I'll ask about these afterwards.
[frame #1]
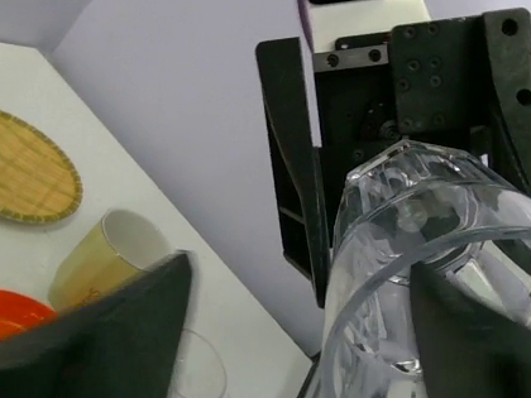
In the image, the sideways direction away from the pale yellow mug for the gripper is right.
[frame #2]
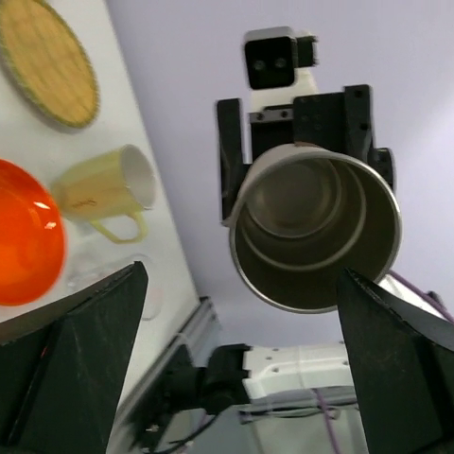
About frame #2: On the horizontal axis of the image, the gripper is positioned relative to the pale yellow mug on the right.
